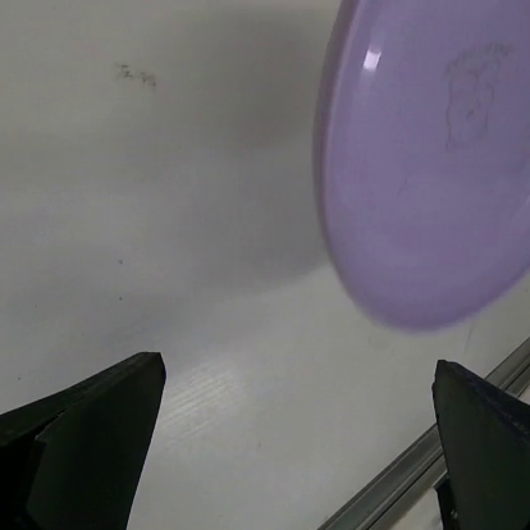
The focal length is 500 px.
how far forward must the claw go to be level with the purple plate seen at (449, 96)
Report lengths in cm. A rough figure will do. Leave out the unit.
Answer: 11
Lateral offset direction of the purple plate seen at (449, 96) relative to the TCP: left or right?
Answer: right
